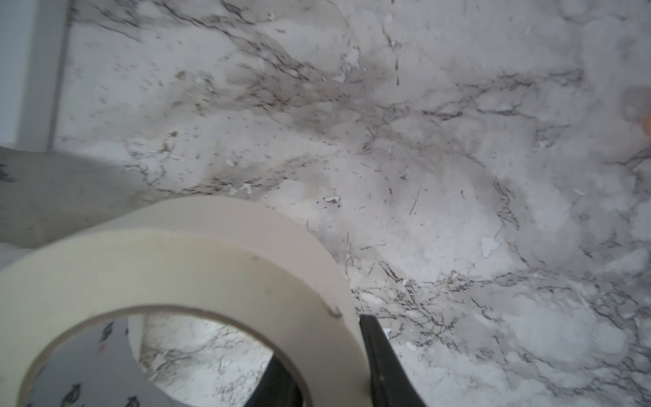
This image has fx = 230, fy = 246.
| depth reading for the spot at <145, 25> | 14.4cm |
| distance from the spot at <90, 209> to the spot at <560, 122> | 33.8cm |
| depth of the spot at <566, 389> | 18.9cm |
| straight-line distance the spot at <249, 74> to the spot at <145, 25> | 6.9cm |
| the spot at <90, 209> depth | 15.3cm |
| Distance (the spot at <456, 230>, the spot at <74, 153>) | 26.8cm |
